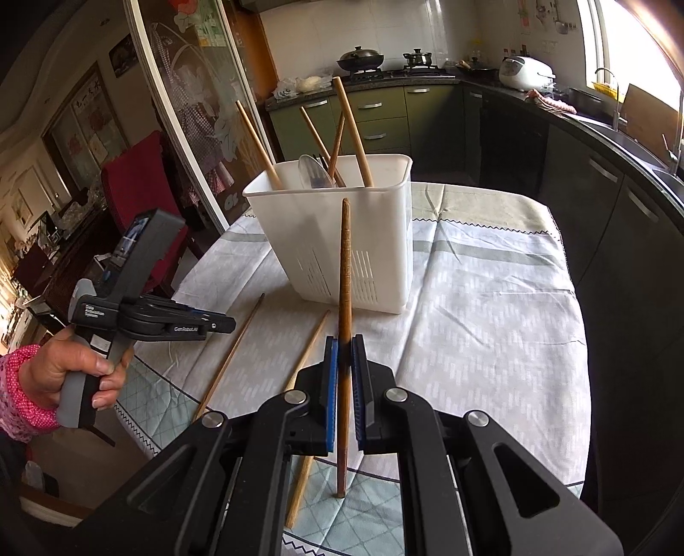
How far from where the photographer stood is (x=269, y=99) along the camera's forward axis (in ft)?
4.665

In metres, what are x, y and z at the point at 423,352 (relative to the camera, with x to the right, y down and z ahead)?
(0.084, 0.070, 0.248)

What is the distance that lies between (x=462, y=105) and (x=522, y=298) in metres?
1.671

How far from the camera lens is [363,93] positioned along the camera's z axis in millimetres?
1325

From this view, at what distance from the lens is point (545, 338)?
21.8 centimetres

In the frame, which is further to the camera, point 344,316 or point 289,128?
point 289,128

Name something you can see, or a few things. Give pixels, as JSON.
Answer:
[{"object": "white holder", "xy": [334, 240]}, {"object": "dark chopstick", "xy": [344, 274]}]

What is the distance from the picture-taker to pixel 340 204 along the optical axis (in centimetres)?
19.0

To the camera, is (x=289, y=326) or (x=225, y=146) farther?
(x=225, y=146)

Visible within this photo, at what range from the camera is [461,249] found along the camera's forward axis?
32.8cm

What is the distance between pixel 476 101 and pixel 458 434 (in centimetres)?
168.2

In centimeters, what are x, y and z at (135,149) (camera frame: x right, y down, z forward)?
(-80.6, -52.6, 70.4)

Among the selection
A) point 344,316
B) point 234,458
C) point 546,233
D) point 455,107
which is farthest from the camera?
point 455,107

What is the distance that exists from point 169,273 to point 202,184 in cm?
51.2

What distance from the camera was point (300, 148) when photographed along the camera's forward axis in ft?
5.317

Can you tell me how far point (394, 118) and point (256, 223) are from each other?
143.3cm

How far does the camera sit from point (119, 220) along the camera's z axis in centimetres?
70.1

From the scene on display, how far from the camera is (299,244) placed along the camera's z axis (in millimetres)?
245
